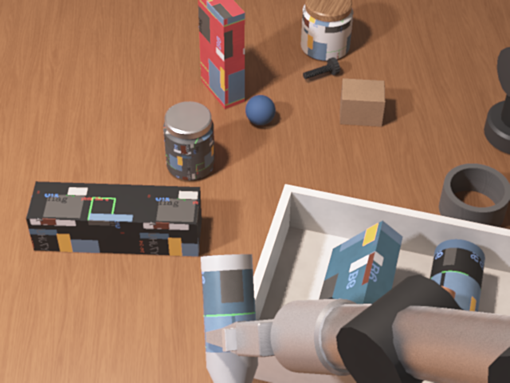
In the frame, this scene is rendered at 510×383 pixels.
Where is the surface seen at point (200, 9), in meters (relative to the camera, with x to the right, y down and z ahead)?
(-0.083, -0.275, 1.450)

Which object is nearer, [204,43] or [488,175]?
[488,175]

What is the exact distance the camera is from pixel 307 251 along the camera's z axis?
131.7 cm

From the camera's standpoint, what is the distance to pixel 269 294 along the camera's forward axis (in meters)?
1.267

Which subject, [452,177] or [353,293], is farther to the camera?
[452,177]

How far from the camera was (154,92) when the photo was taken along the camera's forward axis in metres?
1.543

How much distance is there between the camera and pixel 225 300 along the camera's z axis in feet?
3.141

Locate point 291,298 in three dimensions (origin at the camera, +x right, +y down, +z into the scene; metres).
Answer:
(0.048, 0.140, 1.264)

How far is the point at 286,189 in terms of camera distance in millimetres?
1298

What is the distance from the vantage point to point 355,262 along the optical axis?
3.988 ft

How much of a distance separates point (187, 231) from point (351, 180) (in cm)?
27.9

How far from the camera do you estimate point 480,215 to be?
1.314m

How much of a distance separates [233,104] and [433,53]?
363 mm

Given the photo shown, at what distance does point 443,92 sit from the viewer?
61.04 inches

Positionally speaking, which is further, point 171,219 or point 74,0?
point 74,0

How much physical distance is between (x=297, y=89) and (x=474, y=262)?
0.461 m

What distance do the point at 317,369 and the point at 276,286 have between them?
17.42 inches

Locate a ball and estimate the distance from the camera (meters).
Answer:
(260, 110), 1.458 meters
